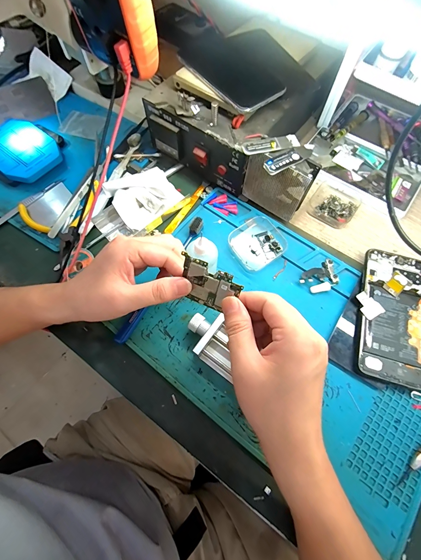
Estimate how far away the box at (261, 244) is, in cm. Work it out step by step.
Endpoints: (236, 259), (277, 229)
True span ≈ 6.7 cm
Apparent span = √((277 − 236)² + (259 − 229)²) = 51 px
Focal length ≈ 260 px
Distance = focal length × true span / apparent span = 260 × 6.7 / 51 = 34.2 cm
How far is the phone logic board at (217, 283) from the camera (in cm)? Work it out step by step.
Endpoints: (184, 260), (242, 289)
True span ≈ 5.9 cm
Apparent span = √((242 − 184)² + (289 − 260)²) = 65 px
Distance = focal length × true span / apparent span = 260 × 5.9 / 65 = 23.6 cm
